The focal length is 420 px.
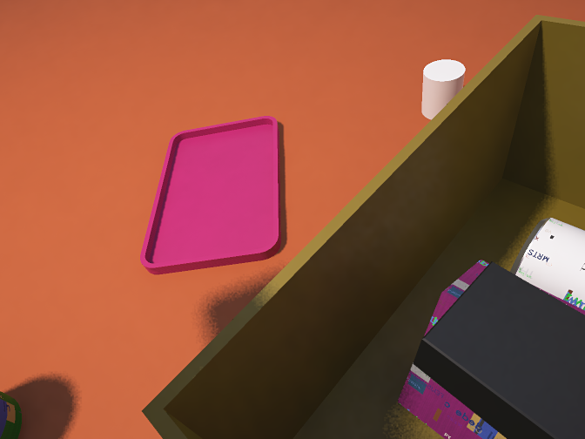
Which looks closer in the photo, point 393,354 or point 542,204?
point 393,354

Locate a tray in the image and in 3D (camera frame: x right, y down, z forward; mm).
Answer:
[217,199], at (-91, -25, 508)

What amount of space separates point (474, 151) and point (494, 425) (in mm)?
218

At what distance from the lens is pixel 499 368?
185mm

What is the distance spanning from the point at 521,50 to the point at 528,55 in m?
0.024

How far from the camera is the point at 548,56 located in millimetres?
336

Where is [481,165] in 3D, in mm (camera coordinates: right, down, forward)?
(166, -48, 372)

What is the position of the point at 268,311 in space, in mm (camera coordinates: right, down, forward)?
(-12, 46, 211)

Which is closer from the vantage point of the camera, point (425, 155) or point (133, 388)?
point (425, 155)

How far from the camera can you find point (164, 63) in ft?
2.555

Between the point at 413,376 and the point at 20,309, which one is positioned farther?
the point at 20,309

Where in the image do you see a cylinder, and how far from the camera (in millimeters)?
(440, 85), 492 millimeters

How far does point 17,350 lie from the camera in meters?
0.423

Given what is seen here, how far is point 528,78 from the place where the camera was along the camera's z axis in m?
0.359

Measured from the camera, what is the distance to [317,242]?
0.225 meters

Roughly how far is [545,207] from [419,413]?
0.816 feet

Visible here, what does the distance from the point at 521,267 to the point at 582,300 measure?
43 mm

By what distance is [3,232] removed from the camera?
548 millimetres

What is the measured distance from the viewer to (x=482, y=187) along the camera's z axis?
406 mm
